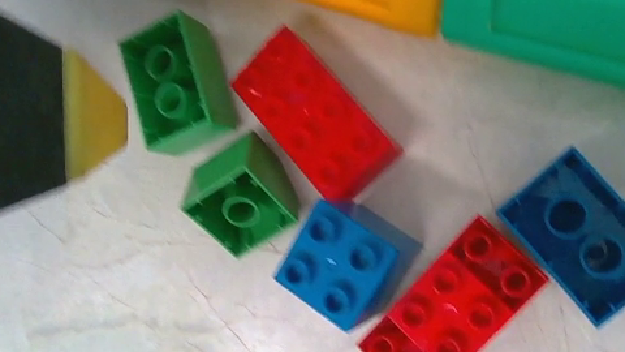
To drop the green brick @ (173, 61) out of the shot soonest, which way should the camera pan, right or left? -> Right.
To crop this photo so the blue brick @ (581, 231) stays in but the red lego @ (327, 133) is cut off, which side should I trim from, right or left? -> Left.
If I want a cropped picture showing the green brick @ (173, 61) without the blue brick @ (581, 231), should I cut from the left or right side? -> Right.
Suppose the gripper picks items starting from the bottom of the frame and working up. Which of the blue brick @ (581, 231) or the green brick @ (173, 61) does it pick second? -> The green brick.
